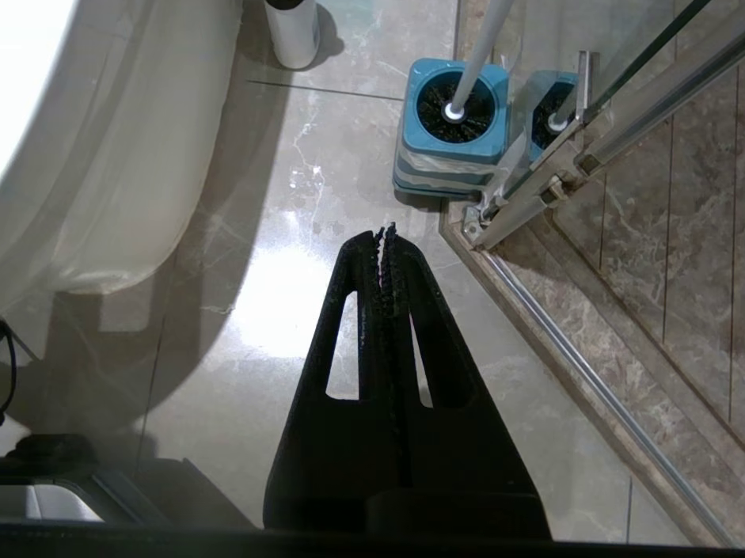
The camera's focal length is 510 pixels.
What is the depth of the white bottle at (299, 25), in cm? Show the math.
True size ≈ 5.8 cm
Opposite edges: (270, 30), (317, 22)
Size in the image = sqrt((317 - 270)^2 + (30 - 22)^2) = 48 px
Distance from the camera = focal length * true size / size in the image = 510 * 5.8 / 48 = 61.6 cm
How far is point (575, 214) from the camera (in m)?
0.644
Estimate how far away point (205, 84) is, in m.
0.625
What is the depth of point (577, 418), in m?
0.624
